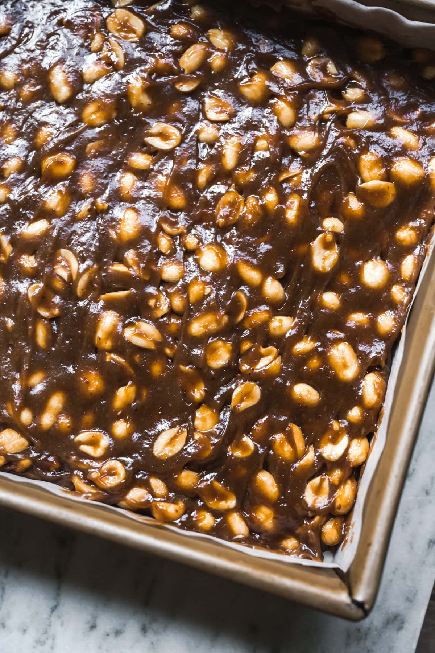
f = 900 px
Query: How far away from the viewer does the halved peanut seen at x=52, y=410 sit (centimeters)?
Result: Approx. 33.6 cm.
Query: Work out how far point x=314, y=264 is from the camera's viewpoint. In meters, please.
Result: Approx. 0.330 m.
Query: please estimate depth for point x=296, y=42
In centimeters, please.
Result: Approx. 34.0 cm.
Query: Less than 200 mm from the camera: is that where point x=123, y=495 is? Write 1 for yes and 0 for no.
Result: 0
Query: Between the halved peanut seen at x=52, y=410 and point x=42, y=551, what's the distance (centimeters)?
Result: Approx. 6.3 cm.
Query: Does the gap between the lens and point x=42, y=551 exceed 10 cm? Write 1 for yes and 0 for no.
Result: 1
